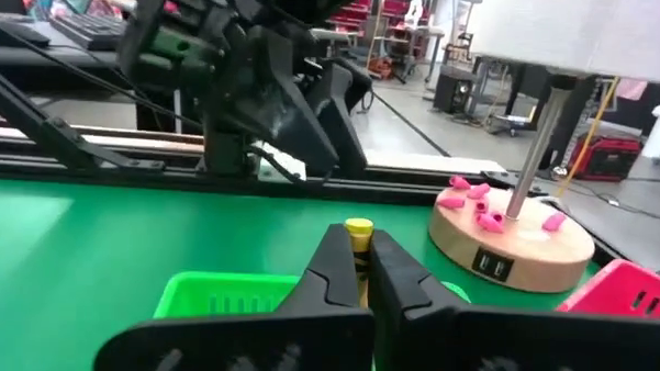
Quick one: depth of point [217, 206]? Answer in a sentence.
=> In this image, the depth of point [217, 206] is roughly 13.4 in.
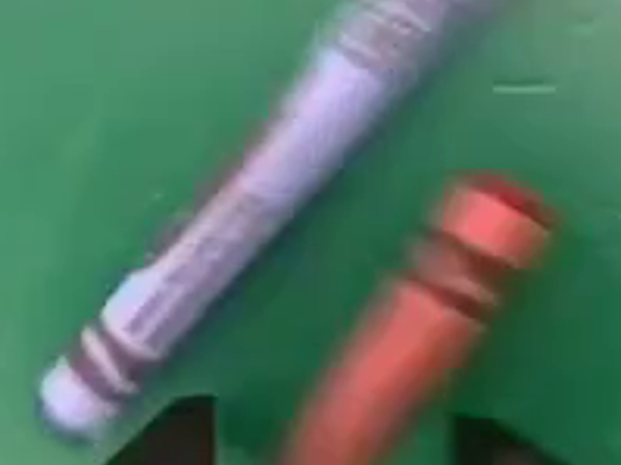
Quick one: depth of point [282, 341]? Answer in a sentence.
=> In this image, the depth of point [282, 341] is roughly 4.3 in.
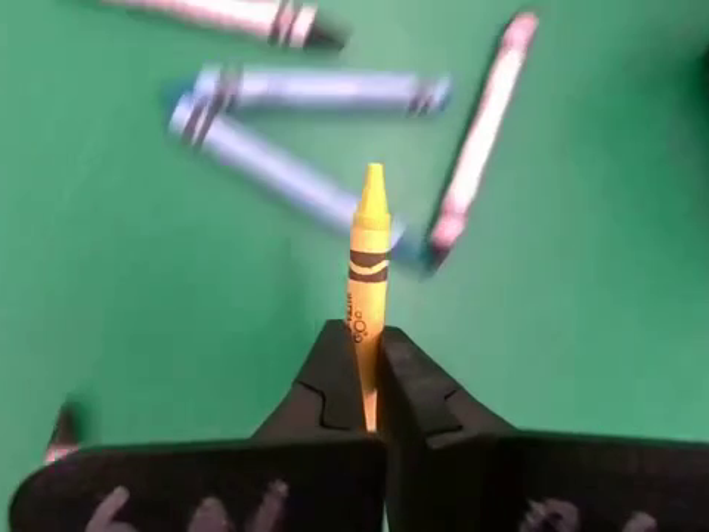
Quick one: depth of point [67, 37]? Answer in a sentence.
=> In this image, the depth of point [67, 37] is roughly 5.5 in.
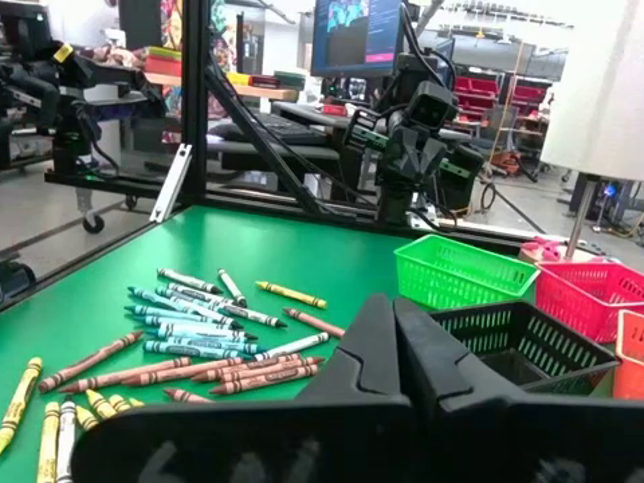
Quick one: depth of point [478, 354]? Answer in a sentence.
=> In this image, the depth of point [478, 354] is roughly 16.2 in.
